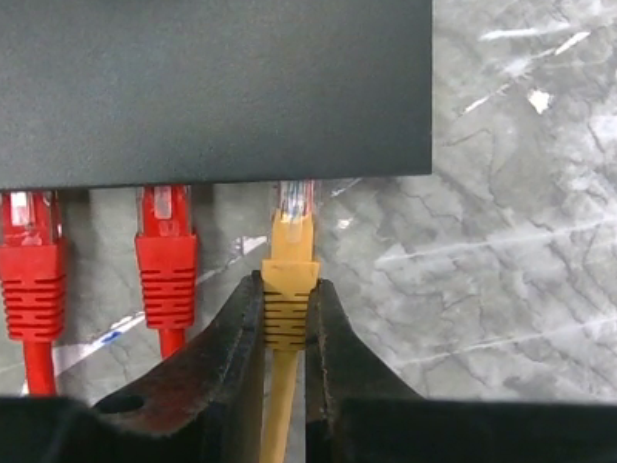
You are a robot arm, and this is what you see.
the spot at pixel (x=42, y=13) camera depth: 4 in.
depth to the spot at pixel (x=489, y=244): 6 in.
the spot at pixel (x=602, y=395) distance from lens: 7 in.
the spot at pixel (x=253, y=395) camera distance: 3 in.
